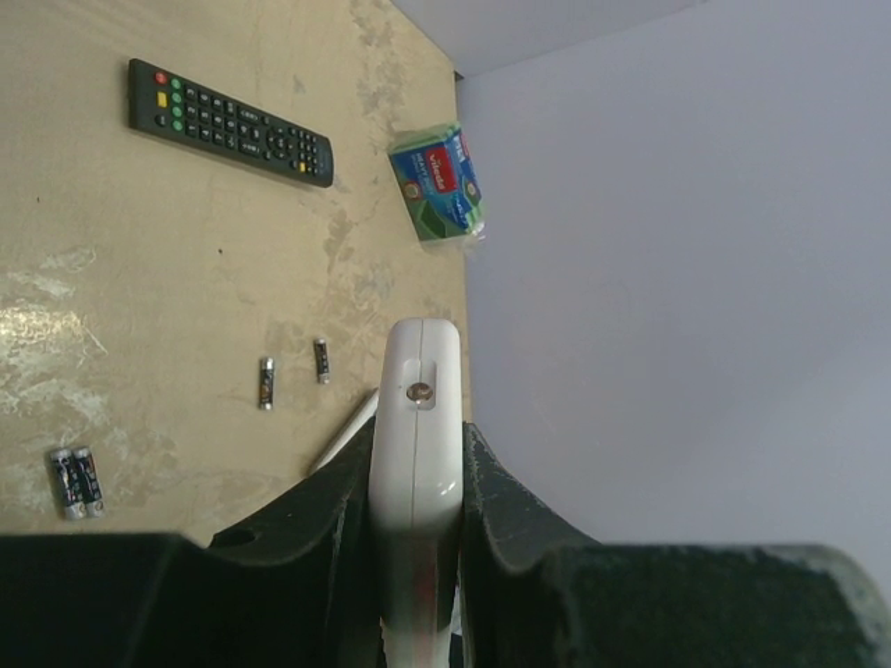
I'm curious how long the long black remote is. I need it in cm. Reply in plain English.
Around 18.1 centimetres long.
